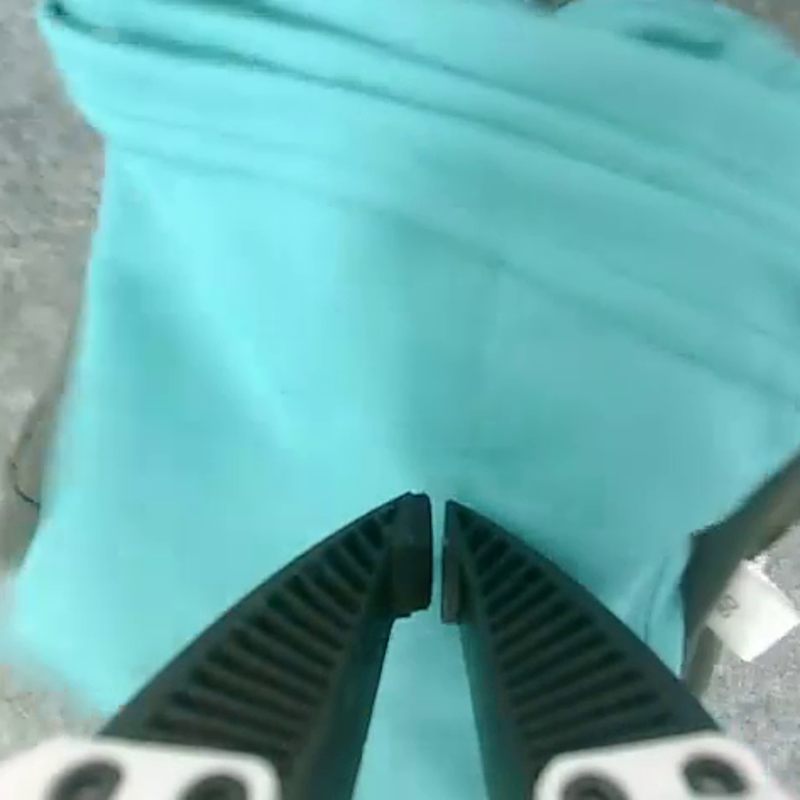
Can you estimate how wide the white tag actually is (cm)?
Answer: 1.4
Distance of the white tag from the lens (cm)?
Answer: 14.0
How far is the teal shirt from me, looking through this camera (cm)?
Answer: 14.0
